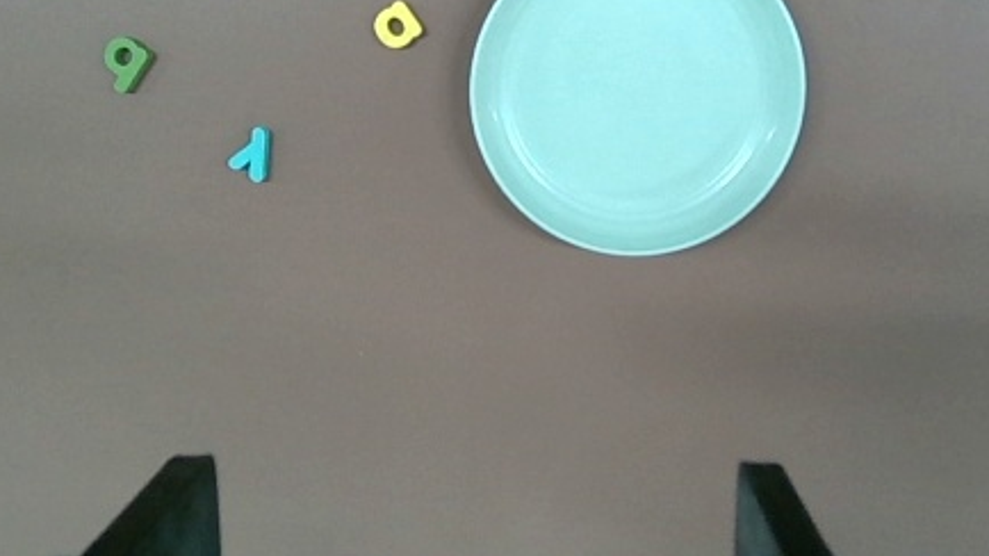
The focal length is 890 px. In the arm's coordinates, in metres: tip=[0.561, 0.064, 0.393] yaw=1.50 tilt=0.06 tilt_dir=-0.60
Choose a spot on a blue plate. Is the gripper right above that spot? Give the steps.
Blue plate: at (636, 64)
Where the gripper would land: (540, 149)
Gap right in the image ≈ 0.060 m
Gap up in the image ≈ 0.051 m
Image right, in the arm's axes = (cos(yaw), sin(yaw)) = (cos(1.50), sin(1.50)) = (0.071, 0.997)
Image up, in the arm's axes = (-sin(yaw), cos(yaw)) = (-0.997, 0.071)
Move = gap right × image right + gap up × image up = 0.060 × (0.071, 0.997) + 0.051 × (-0.997, 0.071) = (-0.047, 0.063) m
Goal = tip + move = (0.561, 0.064) + (-0.047, 0.063) = (0.514, 0.127) m
Distance to move = √((-0.047)² + 0.063²) = 0.079 m
Lined up (within 0.02 m)? 0.079 ≥ 0.02, so no
